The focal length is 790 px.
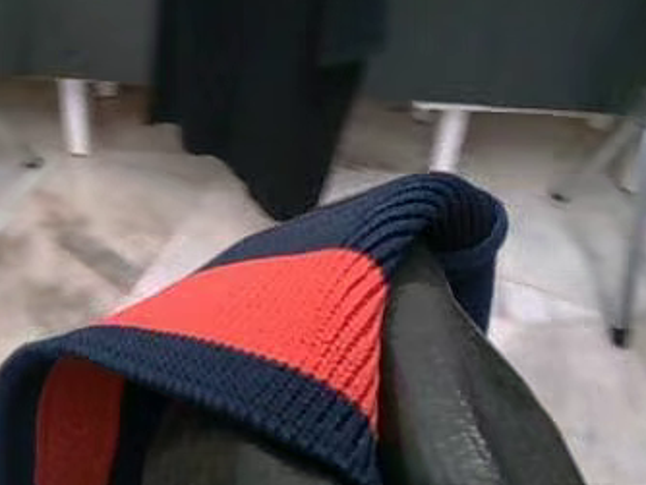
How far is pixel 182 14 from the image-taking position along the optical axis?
1.142m

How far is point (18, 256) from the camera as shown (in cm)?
123.4

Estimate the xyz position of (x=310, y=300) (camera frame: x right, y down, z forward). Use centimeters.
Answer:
(-0.1, 0.5, 6.7)

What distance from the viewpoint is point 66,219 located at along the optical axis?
4.301 feet

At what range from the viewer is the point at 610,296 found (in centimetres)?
128.7

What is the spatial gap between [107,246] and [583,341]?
0.759 metres

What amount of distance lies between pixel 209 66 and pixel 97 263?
1.169 feet

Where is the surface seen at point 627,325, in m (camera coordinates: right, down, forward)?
(0.446, 0.126, 1.197)

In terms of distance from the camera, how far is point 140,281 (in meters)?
1.212

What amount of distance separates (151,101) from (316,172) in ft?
1.158

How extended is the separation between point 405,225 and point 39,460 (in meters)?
0.052

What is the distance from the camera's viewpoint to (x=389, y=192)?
8.4 centimetres

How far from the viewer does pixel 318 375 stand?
6.3cm

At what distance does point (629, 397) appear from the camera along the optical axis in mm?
1132

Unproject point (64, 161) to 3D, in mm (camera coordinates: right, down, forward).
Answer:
(-481, -151, 1435)

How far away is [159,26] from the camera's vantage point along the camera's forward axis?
4.014 ft
